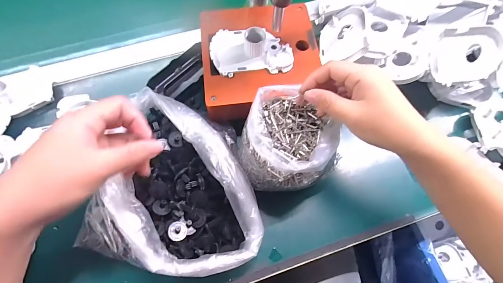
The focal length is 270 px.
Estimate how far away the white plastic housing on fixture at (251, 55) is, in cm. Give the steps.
Edges: (209, 56), (292, 48)
Actual span ≈ 10.4 cm
Apparent span = sqrt((292 - 209)^2 + (56 - 48)^2) = 83 px
Distance = focal length * actual span / apparent span = 270 * 10.4 / 83 = 33.8 cm
